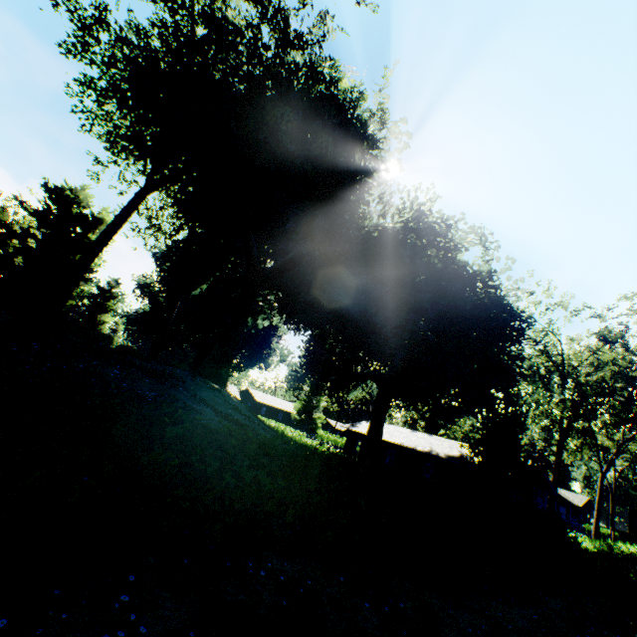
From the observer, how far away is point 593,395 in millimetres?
33594

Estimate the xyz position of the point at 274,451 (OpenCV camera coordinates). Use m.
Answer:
(-0.90, 2.71, 6.48)

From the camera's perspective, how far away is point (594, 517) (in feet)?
114

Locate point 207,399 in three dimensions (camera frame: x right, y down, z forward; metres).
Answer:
(-5.35, 3.91, 15.37)

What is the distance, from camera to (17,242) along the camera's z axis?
112ft

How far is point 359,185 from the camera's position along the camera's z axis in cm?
2111

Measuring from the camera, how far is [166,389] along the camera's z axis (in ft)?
42.0

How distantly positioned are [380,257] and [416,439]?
23.4 metres

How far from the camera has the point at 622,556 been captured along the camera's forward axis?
29.4 metres

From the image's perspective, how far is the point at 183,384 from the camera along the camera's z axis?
15.2 metres

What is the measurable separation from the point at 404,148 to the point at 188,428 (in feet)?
97.5

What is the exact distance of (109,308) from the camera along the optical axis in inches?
2037

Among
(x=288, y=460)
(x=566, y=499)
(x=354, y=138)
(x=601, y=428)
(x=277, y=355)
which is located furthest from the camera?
(x=566, y=499)

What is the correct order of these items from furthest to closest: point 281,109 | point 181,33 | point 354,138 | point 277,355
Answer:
point 277,355 > point 354,138 > point 181,33 > point 281,109

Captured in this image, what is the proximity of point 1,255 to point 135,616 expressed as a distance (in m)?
51.6

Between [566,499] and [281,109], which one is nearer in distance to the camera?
[281,109]

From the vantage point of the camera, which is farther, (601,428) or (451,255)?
(601,428)

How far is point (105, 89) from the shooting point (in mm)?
13984

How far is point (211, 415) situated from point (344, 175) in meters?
16.5

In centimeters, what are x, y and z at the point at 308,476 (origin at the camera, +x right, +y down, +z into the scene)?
(-23, 341, 688)

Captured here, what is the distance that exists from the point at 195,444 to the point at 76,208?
52077 millimetres

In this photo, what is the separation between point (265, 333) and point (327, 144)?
39.9 meters

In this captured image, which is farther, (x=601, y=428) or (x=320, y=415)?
(x=320, y=415)
